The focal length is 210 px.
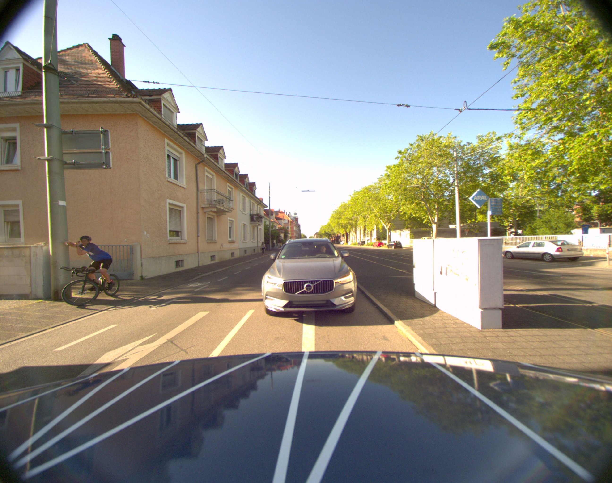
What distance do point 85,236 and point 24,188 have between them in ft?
10.8

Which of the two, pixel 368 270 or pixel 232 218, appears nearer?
pixel 368 270

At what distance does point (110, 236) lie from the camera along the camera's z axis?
9.24 m

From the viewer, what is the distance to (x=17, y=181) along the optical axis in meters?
9.18

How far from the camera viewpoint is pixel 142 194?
9430 millimetres

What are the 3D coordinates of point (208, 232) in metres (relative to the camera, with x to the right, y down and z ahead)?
(-7.35, -0.87, 15.97)

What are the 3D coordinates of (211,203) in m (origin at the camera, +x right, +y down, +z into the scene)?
(-7.35, -3.07, 16.44)

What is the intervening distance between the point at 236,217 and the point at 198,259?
863 cm

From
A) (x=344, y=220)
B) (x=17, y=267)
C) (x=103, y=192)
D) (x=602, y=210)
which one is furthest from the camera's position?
(x=344, y=220)

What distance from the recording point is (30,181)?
361 inches

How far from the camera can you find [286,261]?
6.32 metres

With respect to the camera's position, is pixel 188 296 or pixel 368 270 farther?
pixel 368 270

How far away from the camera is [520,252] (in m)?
15.5

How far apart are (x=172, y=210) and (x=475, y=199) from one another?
93.7 feet

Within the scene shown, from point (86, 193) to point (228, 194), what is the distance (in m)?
10.9

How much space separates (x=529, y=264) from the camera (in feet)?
42.0

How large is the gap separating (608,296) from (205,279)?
13650 mm

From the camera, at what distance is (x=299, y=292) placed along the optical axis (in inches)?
151

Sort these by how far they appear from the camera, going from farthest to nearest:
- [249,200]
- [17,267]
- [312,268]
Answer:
[249,200]
[17,267]
[312,268]

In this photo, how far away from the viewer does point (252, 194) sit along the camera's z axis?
25.8 metres

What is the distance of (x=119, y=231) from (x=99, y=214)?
110 centimetres

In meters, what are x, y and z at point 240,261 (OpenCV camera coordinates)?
(-5.77, 1.53, 18.63)

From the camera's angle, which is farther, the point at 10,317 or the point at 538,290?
the point at 538,290
